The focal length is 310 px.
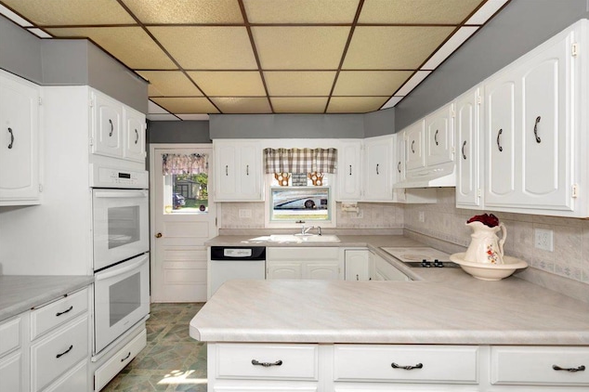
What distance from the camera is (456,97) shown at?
2.12m

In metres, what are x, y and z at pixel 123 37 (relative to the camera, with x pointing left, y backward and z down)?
(1.08, -1.96, -1.00)

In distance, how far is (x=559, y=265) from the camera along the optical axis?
158cm

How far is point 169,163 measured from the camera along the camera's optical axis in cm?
420

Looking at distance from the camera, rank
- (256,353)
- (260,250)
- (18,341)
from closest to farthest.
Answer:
1. (256,353)
2. (18,341)
3. (260,250)

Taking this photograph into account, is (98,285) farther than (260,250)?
No

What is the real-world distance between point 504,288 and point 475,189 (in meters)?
0.57

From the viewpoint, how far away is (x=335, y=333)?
1.19m

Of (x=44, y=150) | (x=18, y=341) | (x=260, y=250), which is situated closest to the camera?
(x=18, y=341)

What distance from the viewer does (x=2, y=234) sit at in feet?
6.58

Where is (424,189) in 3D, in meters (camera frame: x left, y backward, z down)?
(-1.34, -3.20, -0.06)

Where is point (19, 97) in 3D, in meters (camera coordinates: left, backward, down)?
(1.63, -1.83, -0.59)

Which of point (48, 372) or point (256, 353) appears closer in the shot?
point (256, 353)

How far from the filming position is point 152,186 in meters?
4.18

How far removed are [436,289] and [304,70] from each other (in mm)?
1816

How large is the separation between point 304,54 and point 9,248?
2.34 metres

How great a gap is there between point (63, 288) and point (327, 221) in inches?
114

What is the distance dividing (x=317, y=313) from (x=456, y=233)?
184 cm

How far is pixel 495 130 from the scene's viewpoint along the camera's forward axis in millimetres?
1644

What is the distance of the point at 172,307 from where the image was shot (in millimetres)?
4023

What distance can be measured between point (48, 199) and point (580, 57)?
284cm

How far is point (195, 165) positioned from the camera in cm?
421
